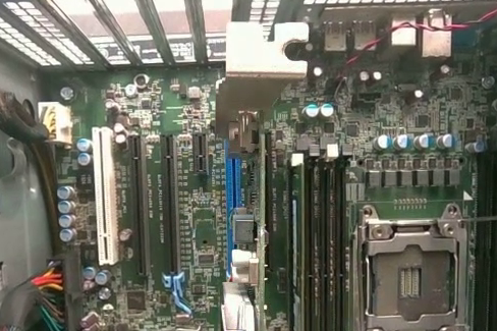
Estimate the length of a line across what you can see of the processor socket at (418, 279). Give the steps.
True size ≈ 7.6 cm
Endpoints: (353, 281), (465, 279)
Size in the image = √((465 - 353)² + (281 - 279)²) = 112 px
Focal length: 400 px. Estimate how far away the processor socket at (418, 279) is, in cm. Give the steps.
Distance from the camera = focal length × true size / size in the image = 400 × 7.6 / 112 = 27.1 cm
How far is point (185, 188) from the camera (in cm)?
26.2
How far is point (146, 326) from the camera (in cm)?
27.0
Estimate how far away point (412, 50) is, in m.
0.232
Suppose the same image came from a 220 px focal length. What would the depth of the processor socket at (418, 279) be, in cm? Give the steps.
Distance from the camera = focal length × true size / size in the image = 220 × 7.6 / 112 = 14.9 cm
